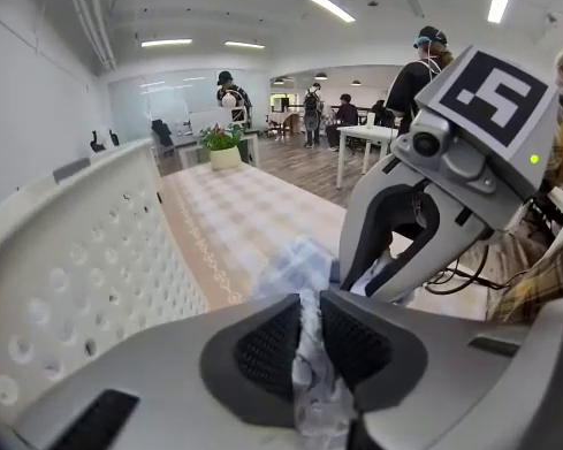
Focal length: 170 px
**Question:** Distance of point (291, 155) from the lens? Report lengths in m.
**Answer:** 2.967 m

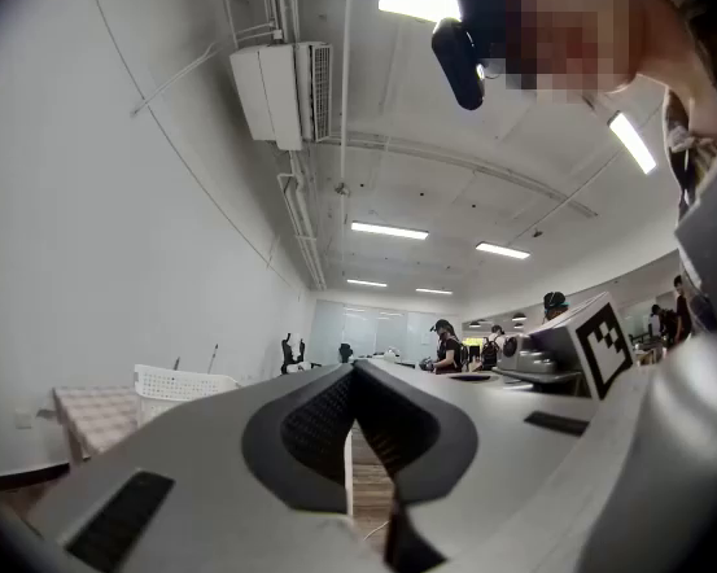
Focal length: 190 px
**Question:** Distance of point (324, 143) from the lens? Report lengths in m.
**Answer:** 1.907 m

